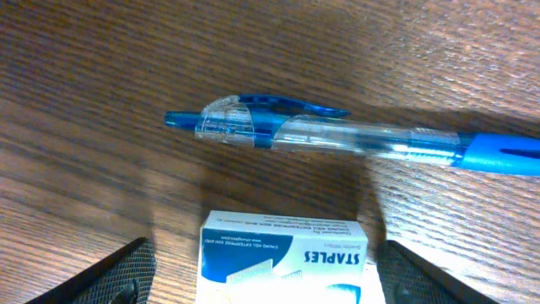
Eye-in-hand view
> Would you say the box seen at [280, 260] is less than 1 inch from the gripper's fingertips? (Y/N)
Y
